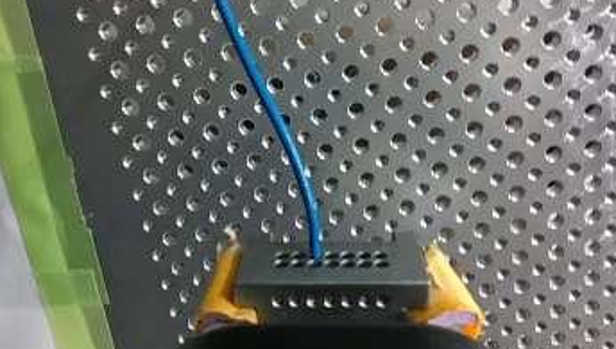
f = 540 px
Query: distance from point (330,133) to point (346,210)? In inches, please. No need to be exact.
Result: Approx. 2 in
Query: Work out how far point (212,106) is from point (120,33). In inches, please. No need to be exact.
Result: Approx. 2 in
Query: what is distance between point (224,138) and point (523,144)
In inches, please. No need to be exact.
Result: Approx. 6 in
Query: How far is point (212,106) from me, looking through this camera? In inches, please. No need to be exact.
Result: Approx. 12 in
